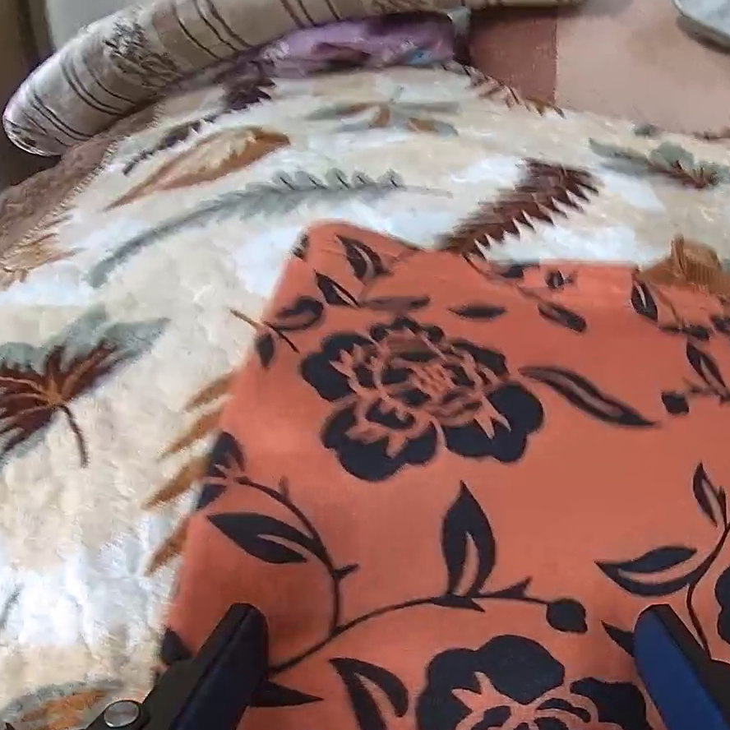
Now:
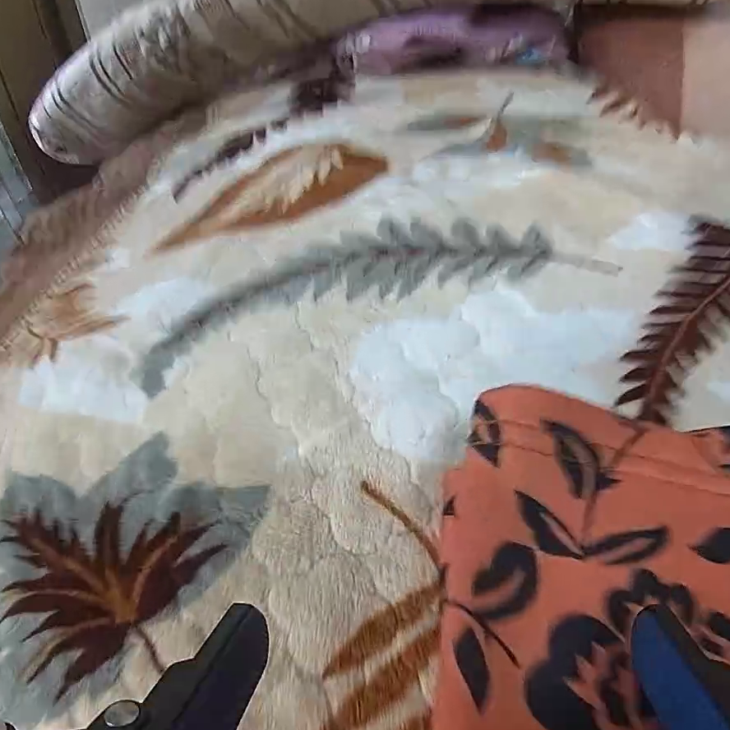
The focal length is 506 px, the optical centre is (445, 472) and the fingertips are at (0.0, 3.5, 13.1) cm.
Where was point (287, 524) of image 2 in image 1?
[177, 336]
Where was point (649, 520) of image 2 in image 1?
[415, 293]
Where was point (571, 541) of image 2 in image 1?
[350, 299]
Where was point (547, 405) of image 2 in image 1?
[346, 231]
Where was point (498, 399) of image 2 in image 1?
[312, 229]
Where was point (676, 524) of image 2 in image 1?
[438, 297]
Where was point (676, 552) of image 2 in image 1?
[435, 310]
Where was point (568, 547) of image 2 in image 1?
[347, 302]
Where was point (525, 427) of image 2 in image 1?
[328, 240]
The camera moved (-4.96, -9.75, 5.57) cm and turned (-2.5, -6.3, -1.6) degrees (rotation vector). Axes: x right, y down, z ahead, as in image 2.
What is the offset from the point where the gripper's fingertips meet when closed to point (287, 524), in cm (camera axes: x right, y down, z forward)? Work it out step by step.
Same point in image 1: (177, 336)
Lens distortion: too large to triangulate
Depth by eye ≈ 16.9 cm
Right of the camera ≈ -5.5 cm
Down from the camera ≈ 1.8 cm
From the fingertips = (right, down, depth) - fingertips = (-5.5, 1.8, 16.9) - (0.0, 3.5, 13.1) = (-5.5, -1.7, 3.8) cm
Is that point where the fingertips would close? no
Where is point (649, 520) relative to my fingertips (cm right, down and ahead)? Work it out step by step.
Same point in image 1: (415, 293)
Lens distortion: small
Corrected for the turn = (415, 293) rotated by (2.5, 6.3, 1.6) degrees = (476, 268)
Disparity in y = 268 - 520 = -252 px
Pixels from centre = 268 - 472 = -204 px
Depth = (focal length * move down - pixels from centre * move ahead) / disparity = (506 * (-9.75) - (-204) * 5.57) / (-252) = (-4933.5 - (-1136.28)) / (-252) = -3797.22 / (-252) = 15.1 cm
Right of the camera ≈ 6.4 cm
Down from the camera ≈ 1.5 cm
From the fingertips = (right, down, depth) - fingertips = (6.4, 1.5, 15.1) - (0.0, 3.5, 13.1) = (6.4, -2.0, 2.0) cm
Is that point where the fingertips would close? no
